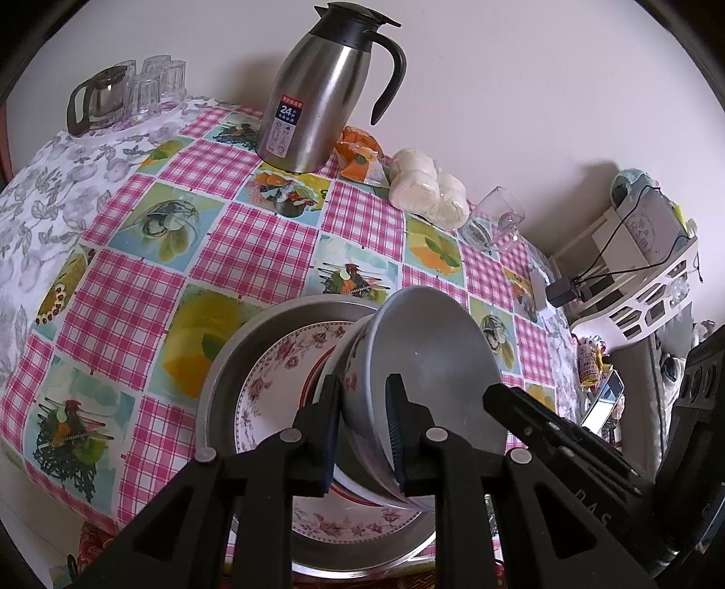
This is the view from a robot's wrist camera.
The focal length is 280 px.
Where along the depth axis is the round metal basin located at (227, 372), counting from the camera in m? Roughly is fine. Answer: 0.17 meters
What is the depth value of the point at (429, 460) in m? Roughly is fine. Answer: 0.07 meters
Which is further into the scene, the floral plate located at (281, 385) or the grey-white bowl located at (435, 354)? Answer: the floral plate
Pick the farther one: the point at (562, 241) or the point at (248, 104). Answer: the point at (562, 241)
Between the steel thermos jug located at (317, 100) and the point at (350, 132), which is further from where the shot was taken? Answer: the point at (350, 132)
